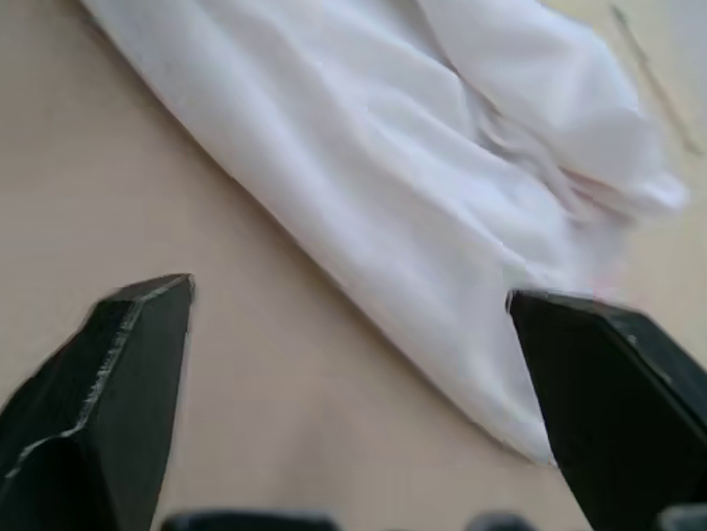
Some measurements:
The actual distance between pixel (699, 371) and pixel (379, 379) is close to 14.8 centimetres.
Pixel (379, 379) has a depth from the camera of 21.0 centimetres.
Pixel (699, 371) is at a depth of 6.8 centimetres.
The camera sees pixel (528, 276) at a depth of 21.3 centimetres.
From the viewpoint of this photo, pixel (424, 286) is 20.9 centimetres away.
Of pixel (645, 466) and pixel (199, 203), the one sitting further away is pixel (199, 203).
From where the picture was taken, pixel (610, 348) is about 7.3 centimetres away.
